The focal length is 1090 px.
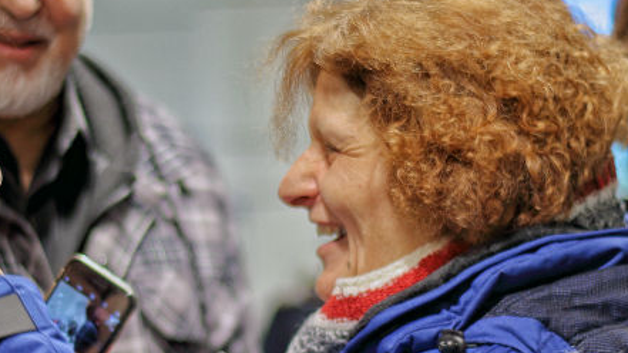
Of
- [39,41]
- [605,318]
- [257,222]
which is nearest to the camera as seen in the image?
[605,318]

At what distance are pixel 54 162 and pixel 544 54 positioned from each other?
0.99 metres

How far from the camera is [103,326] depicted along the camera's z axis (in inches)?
69.1

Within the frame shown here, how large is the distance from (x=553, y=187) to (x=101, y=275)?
74cm

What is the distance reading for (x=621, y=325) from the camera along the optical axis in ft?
4.81

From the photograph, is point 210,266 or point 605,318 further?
point 210,266

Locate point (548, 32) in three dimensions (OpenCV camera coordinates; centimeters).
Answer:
(33, -20, 156)

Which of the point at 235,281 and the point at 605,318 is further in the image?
the point at 235,281

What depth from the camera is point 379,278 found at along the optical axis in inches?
62.5

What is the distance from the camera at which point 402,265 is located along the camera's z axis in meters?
1.58

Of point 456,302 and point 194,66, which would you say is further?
point 194,66

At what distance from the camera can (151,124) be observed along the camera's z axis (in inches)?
94.2

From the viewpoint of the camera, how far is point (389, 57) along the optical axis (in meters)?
1.56

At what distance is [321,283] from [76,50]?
28.8 inches

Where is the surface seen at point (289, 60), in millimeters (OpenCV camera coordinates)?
(-39, -185, 1748)

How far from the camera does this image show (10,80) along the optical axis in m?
1.94

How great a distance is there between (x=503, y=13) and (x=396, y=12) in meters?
0.15

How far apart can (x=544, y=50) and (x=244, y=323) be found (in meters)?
1.13

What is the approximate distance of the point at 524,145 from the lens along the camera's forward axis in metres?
1.49

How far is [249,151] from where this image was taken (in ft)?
18.1

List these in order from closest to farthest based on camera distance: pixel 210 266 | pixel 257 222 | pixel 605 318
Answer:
1. pixel 605 318
2. pixel 210 266
3. pixel 257 222

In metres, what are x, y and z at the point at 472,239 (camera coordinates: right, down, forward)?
(0.22, 0.09, 1.56)

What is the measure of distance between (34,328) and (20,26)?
2.22ft
